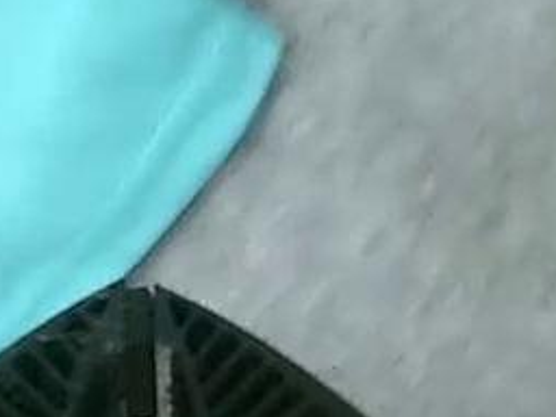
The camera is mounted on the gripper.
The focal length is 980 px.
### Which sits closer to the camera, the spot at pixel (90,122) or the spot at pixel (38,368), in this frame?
spot at pixel (38,368)

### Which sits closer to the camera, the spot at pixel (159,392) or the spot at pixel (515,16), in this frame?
spot at pixel (159,392)

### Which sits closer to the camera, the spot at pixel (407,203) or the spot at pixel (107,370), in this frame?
spot at pixel (107,370)

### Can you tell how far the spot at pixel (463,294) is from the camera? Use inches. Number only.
9.4

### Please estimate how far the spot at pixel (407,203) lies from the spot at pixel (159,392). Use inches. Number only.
4.7

